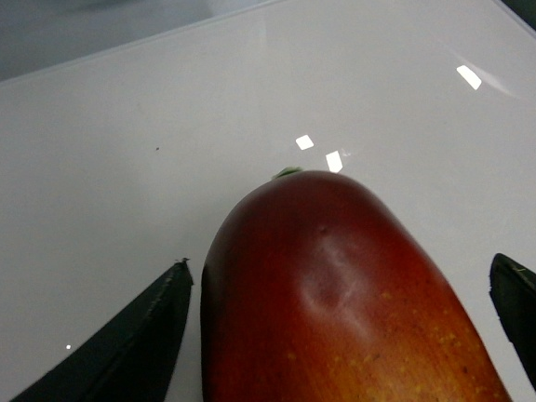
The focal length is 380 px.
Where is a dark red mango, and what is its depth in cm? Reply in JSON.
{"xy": [327, 308], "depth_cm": 7.1}
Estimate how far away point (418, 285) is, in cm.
7.8
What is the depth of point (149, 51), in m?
0.183
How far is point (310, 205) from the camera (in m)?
0.087
